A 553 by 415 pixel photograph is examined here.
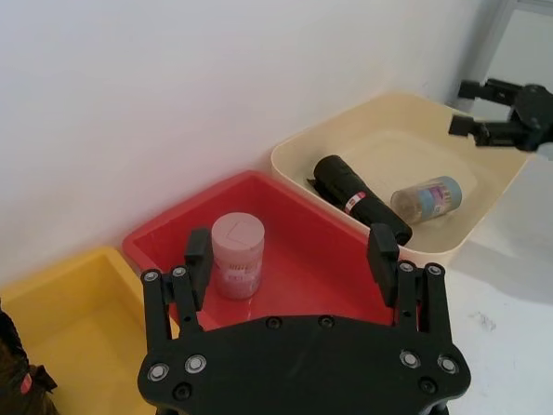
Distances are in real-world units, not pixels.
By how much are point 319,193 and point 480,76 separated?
0.613 meters

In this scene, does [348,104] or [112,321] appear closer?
[112,321]

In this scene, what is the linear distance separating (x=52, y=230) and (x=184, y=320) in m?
0.229

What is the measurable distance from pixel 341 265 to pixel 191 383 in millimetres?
306

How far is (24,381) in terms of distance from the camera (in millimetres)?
216

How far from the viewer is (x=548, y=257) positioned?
483mm

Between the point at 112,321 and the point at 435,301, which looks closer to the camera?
the point at 435,301

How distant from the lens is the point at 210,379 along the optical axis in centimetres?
9.9

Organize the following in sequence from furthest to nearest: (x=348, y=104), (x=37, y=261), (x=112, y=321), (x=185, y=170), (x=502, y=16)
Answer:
(x=502, y=16) → (x=348, y=104) → (x=185, y=170) → (x=112, y=321) → (x=37, y=261)

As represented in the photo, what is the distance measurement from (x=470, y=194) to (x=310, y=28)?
0.353 m

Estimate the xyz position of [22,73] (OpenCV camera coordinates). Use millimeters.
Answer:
(-164, -87, 236)

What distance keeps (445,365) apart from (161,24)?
0.994 ft

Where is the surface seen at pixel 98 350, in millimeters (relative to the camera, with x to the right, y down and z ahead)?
(-158, 127, 324)

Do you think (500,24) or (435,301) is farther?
(500,24)

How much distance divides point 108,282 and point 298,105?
1.027ft

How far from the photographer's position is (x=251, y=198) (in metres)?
0.452

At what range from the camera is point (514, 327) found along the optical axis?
39.7 centimetres

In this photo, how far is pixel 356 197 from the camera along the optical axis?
466mm

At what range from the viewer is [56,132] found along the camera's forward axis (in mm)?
269

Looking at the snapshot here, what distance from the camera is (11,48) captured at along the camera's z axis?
8.86 inches

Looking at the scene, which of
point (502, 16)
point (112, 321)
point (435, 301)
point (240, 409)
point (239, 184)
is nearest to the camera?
point (240, 409)

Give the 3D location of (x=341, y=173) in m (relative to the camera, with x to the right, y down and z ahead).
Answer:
(0.090, -0.047, 0.504)

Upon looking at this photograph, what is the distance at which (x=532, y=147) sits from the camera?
31.3cm
